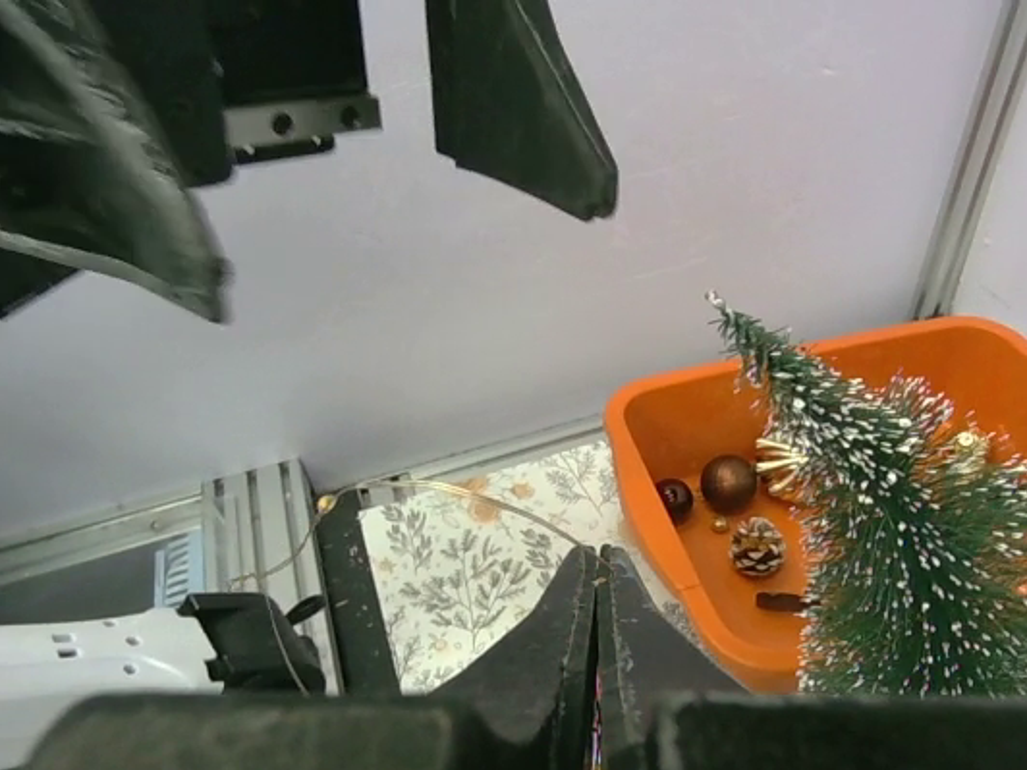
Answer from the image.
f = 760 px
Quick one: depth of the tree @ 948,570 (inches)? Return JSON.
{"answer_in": 7.9}
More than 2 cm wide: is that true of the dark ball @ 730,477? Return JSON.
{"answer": true}
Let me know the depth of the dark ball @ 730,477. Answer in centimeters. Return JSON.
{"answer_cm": 62.3}
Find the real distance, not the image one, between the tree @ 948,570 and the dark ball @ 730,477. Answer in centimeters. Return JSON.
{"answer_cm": 42.4}
